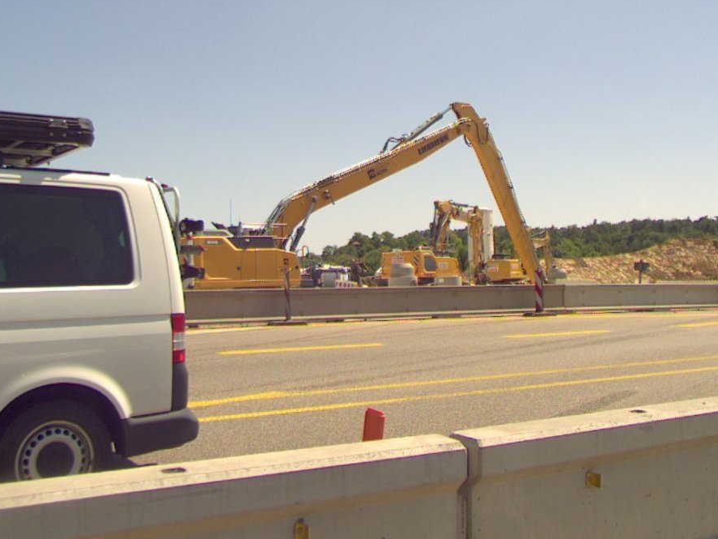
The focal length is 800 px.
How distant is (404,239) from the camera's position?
163 feet

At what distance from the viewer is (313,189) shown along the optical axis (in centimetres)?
2680

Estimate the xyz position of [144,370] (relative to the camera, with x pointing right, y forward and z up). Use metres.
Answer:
(-1.26, 4.62, -0.57)

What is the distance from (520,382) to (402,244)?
121 ft

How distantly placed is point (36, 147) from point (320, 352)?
732 centimetres

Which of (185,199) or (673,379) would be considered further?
(673,379)

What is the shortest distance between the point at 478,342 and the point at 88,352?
9.91 m

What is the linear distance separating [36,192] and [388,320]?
13.4 meters

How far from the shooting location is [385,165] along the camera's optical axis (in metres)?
28.6

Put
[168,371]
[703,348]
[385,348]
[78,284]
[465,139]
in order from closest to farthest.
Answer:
[78,284] → [168,371] → [385,348] → [703,348] → [465,139]

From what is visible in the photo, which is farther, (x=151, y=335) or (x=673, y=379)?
(x=673, y=379)

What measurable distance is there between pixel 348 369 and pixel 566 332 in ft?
21.0

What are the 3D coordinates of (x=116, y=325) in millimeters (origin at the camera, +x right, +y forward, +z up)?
(-1401, 4503, -309)

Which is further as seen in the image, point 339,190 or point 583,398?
point 339,190

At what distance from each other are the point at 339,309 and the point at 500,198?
1455 cm

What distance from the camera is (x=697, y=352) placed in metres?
12.8

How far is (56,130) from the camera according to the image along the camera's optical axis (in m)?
4.37

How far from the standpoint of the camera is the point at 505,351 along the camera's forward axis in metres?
12.5

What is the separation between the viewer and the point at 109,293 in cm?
450

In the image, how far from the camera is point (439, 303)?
20819 millimetres

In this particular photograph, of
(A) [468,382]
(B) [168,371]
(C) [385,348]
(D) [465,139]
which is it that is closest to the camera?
(B) [168,371]

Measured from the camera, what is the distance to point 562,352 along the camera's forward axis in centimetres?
1233

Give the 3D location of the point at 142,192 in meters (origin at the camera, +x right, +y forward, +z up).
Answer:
(-1.32, 4.73, 0.45)
